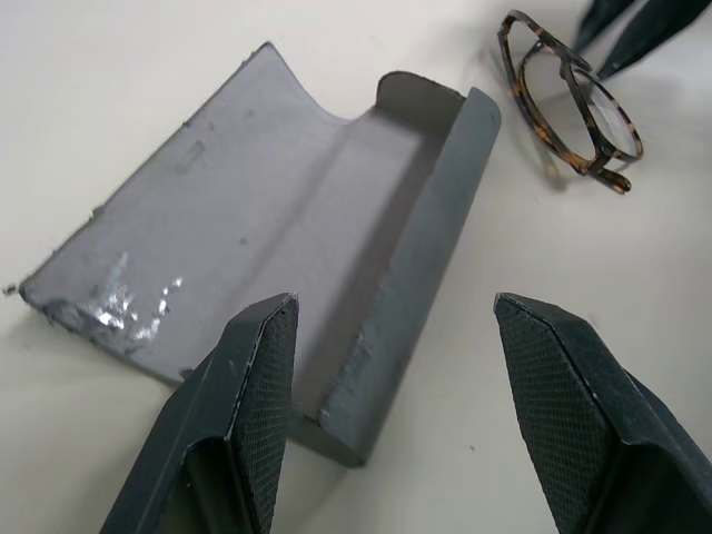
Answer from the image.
Point (317, 114) sits deeper in the scene than the case located at (279, 200), by 3.3 cm.
The estimated depth of point (395, 399) from the camera is 13.1 cm.
Between point (362, 419) and point (257, 314), the one closer to the camera is point (257, 314).
Along the optical axis, point (466, 125) is offset behind point (129, 353) by 2.7 cm.
The 3D distance between the case located at (279, 200) and point (362, 419) comes to 10.2 cm.
The distance separating point (395, 399) and point (257, 314) is roughly 6.1 cm.
In camera coordinates, point (176, 327) has a depth of 15.0 cm.
